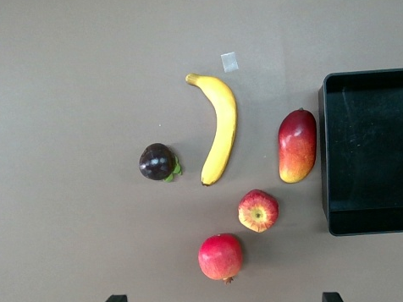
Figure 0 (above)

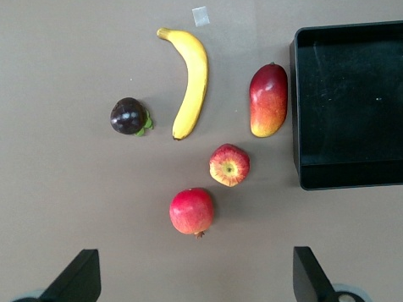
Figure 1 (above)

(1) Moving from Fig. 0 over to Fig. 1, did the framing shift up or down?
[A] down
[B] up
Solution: A
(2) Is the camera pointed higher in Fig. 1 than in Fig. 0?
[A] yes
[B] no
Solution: B
